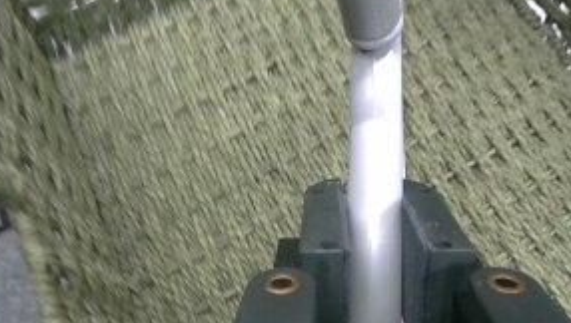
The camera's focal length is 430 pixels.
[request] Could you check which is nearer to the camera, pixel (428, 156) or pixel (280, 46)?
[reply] When pixel (428, 156) and pixel (280, 46) are compared by distance to the camera, the closer is pixel (428, 156).
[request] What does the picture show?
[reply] A dark gripper holds a shiny whitish cylindrical object with a grey end over a woven greenish surface.
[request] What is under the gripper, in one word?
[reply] Basket
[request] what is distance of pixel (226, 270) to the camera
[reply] The picture puts pixel (226, 270) at a depth of 7.8 inches.
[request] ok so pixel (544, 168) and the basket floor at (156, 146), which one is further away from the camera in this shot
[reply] From the camera's viewpoint, the farther of pixel (544, 168) and the basket floor at (156, 146) is the basket floor at (156, 146).
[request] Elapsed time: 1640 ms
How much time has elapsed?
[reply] 1640 ms have elapsed.
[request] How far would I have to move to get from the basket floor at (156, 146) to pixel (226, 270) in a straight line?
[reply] The 3D distance between the basket floor at (156, 146) and pixel (226, 270) comes to 3.0 inches.
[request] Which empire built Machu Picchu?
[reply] The Inca Empire
